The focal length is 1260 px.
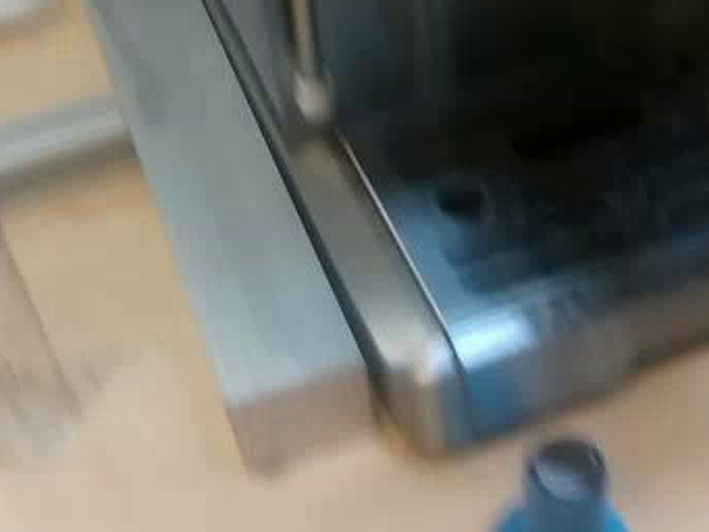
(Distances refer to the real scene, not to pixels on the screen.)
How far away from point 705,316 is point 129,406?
0.740 ft

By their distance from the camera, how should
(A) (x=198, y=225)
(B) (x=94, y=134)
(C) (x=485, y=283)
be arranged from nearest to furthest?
(C) (x=485, y=283)
(A) (x=198, y=225)
(B) (x=94, y=134)

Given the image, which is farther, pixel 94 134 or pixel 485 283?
pixel 94 134

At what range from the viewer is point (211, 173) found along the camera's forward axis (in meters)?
0.514

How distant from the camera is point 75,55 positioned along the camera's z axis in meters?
0.654

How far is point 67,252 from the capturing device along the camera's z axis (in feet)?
1.850

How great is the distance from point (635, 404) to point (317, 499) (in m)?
0.126

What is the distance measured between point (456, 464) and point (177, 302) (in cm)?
14.5

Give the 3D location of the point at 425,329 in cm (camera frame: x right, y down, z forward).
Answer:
(2.5, 2.2, 44.2)

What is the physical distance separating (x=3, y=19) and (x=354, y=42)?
0.262 meters

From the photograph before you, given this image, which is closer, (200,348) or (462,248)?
(462,248)

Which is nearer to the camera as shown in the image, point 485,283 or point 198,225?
point 485,283

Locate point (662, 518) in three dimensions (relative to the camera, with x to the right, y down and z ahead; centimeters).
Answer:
(10.9, 9.0, 44.4)

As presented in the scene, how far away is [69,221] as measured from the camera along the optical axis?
0.577 meters

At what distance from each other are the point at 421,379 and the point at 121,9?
259 mm

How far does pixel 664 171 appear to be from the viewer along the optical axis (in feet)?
1.560

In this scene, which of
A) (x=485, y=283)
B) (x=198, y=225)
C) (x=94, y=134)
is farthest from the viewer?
(x=94, y=134)

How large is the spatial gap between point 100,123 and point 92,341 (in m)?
0.106

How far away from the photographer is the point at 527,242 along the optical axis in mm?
460

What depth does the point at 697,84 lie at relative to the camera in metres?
0.504

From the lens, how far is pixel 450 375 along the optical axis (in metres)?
0.435

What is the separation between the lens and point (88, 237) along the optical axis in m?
0.568

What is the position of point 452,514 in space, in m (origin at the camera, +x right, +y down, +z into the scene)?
(0.036, 0.090, 0.454)
